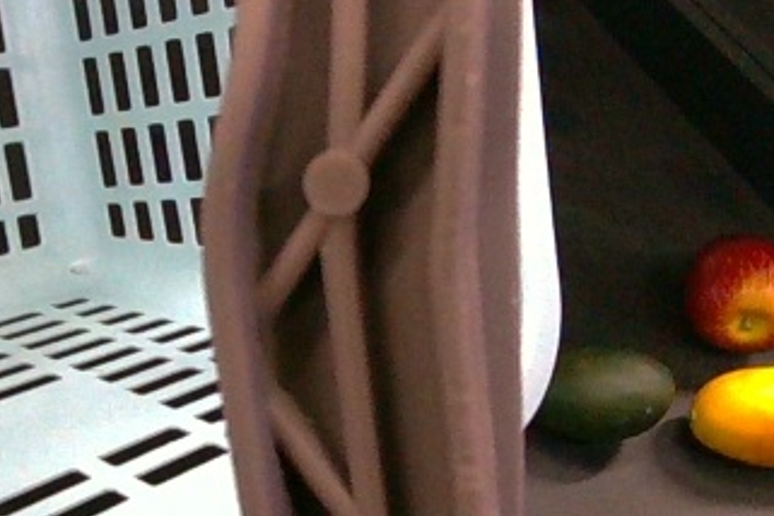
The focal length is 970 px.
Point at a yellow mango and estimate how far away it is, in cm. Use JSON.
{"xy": [765, 415], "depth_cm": 60.6}
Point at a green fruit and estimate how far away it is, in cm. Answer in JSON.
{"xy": [611, 396], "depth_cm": 60.0}
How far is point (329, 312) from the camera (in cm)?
7.0
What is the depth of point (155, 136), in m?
0.36
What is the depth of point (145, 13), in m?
0.32
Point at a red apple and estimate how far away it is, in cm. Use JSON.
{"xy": [743, 300], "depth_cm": 67.4}
